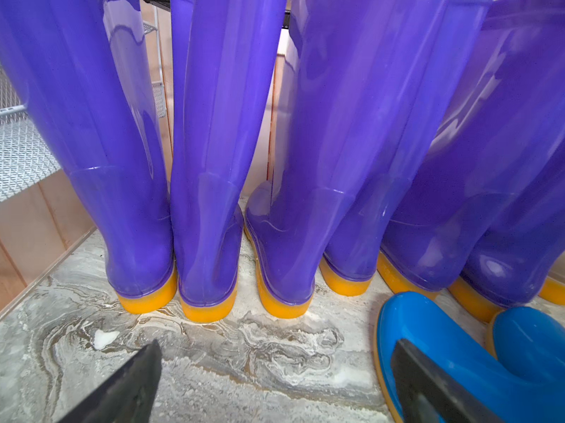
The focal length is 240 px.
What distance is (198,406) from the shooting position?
0.173 meters

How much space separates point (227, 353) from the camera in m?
0.209

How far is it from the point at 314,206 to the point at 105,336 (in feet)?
0.705

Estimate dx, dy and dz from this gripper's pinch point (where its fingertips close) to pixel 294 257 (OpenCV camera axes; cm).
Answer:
(1.2, -1.5, 11.1)

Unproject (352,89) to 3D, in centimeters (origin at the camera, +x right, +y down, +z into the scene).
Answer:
(3.6, -6.0, 12.7)

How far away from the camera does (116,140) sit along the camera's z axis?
0.486 ft

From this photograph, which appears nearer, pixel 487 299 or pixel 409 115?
pixel 409 115

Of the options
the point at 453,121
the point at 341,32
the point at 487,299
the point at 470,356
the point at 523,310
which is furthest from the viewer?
the point at 487,299

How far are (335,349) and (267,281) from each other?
3.45 inches

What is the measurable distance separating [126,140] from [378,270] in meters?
0.304

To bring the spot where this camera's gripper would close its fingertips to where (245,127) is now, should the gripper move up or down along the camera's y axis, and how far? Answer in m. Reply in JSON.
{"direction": "up", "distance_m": 0.099}

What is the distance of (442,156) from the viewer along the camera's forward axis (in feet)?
0.729

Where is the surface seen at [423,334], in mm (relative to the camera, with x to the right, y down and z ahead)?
(117, 96, 199)

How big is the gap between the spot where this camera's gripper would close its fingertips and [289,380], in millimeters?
131

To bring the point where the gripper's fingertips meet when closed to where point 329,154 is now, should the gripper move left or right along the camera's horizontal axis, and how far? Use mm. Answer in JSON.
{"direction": "right", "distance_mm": 32}

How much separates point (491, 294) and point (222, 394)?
0.940ft

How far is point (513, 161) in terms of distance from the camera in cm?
17.8

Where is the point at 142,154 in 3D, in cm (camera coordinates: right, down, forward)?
(-10.5, -4.0, 17.5)

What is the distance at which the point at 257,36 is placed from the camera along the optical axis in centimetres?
11.9

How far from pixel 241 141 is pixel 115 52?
9.5cm

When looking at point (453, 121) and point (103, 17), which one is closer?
point (103, 17)

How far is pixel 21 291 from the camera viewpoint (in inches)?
10.96

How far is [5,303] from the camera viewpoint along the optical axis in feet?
0.855

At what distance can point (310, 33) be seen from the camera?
15.2 centimetres

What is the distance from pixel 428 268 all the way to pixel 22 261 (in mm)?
475

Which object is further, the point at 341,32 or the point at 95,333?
the point at 95,333

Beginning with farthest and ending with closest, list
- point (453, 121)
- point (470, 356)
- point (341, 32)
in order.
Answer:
point (453, 121)
point (470, 356)
point (341, 32)
